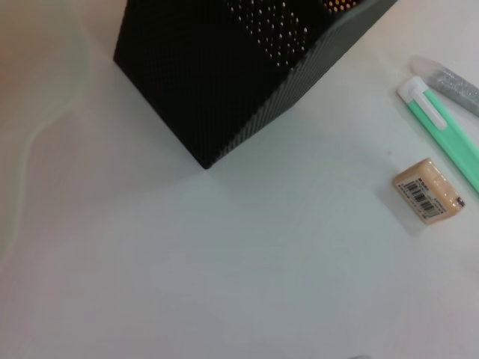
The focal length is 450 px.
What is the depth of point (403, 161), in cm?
26.9
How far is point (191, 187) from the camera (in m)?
0.21
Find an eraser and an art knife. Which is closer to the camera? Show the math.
Eraser: pixel (428, 191), depth ≈ 24.4 cm
Art knife: pixel (441, 127), depth ≈ 27.8 cm
Depths: 24.4 < 27.8
Answer: eraser
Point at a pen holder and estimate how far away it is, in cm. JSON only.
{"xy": [225, 75], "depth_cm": 16.9}
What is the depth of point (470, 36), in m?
0.34
